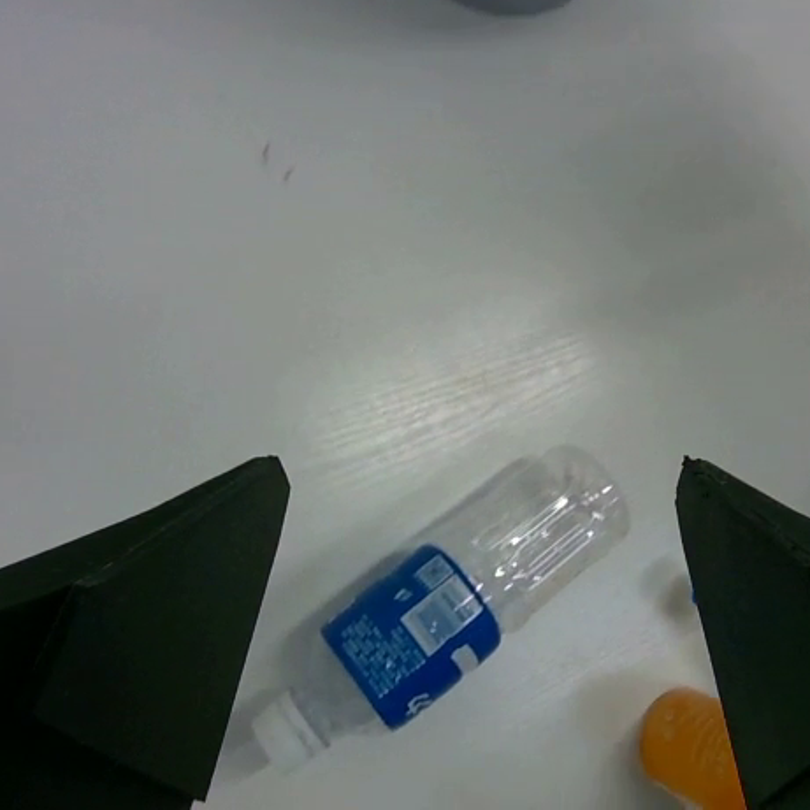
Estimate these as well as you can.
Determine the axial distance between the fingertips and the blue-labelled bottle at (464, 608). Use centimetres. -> Still 4.7 cm.
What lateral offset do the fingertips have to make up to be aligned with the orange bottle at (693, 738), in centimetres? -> About 11.0 cm right.
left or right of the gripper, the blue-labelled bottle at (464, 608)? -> The answer is left.
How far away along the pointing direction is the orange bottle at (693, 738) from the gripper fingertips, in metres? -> 0.012 m more.
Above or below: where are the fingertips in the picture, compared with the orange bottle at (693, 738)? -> The fingertips appear above the orange bottle at (693, 738) in the picture.
